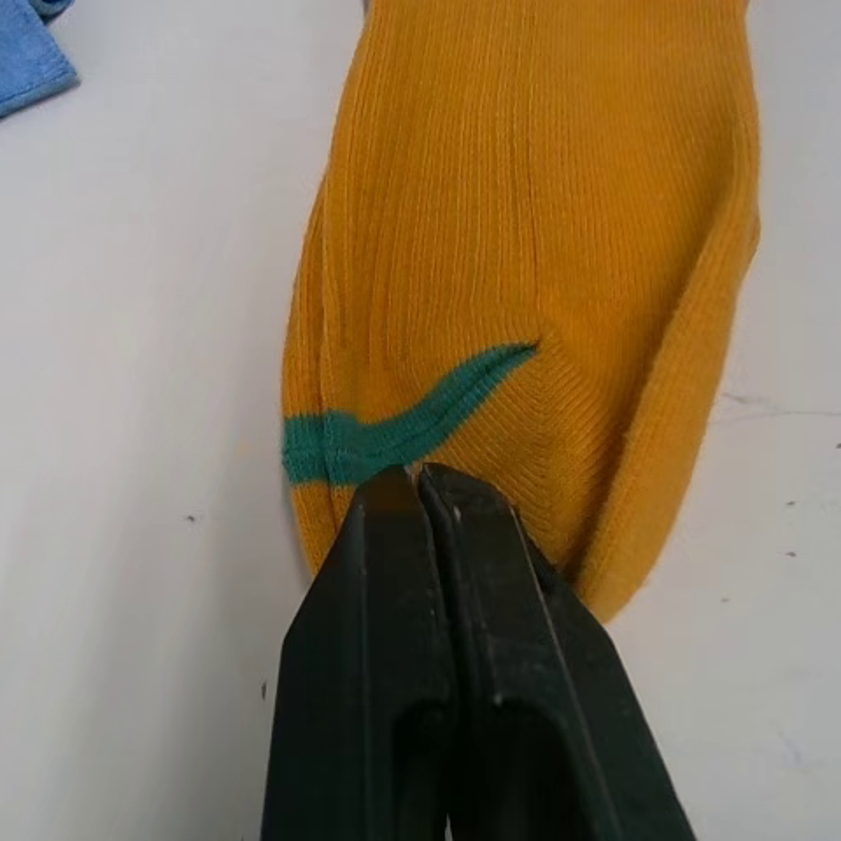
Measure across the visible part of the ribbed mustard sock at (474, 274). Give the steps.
True size ~ 7.0 cm
Edge pixels: (306, 246), (731, 318)
Apparent size = sqrt((731 - 306)**2 + (318 - 246)**2) = 431 px
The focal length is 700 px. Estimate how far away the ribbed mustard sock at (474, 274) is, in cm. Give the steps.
Distance from the camera = focal length * true size / apparent size = 700 * 7.0 / 431 = 11.4 cm
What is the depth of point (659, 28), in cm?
14.3
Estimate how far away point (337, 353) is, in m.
0.111
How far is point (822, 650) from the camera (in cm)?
8.9
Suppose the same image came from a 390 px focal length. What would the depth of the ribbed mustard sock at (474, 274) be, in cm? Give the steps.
Distance from the camera = focal length * true size / apparent size = 390 * 7.0 / 431 = 6.3 cm
